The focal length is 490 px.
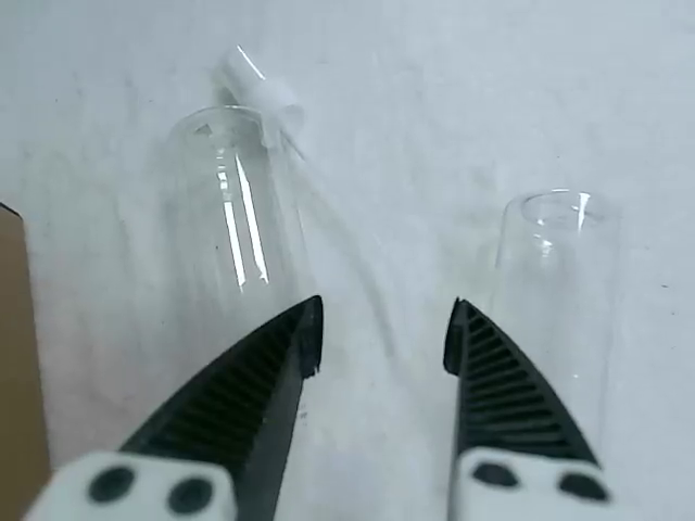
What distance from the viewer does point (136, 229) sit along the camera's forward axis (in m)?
0.206

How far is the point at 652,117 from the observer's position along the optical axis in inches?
8.94

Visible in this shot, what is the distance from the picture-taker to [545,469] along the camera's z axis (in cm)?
7.8

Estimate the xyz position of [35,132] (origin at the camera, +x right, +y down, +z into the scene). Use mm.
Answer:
(-145, -57, 220)

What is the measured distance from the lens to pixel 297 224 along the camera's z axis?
20.8cm

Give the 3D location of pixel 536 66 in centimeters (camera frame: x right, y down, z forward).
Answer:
(8.5, -9.3, 23.5)

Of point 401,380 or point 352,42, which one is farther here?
point 352,42

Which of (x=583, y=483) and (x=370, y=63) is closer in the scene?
(x=583, y=483)

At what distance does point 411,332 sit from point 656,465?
0.333 feet

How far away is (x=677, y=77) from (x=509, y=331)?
0.504 feet

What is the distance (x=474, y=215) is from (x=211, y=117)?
12.6 centimetres

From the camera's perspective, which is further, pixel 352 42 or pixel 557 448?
pixel 352 42

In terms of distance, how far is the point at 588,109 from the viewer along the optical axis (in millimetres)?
228

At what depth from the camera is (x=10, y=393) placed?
0.560 ft

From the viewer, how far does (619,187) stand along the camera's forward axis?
8.48 inches

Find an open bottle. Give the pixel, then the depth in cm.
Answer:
(559, 271), 20.3 cm

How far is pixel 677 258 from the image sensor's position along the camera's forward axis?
8.11 inches

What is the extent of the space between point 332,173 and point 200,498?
0.161 m
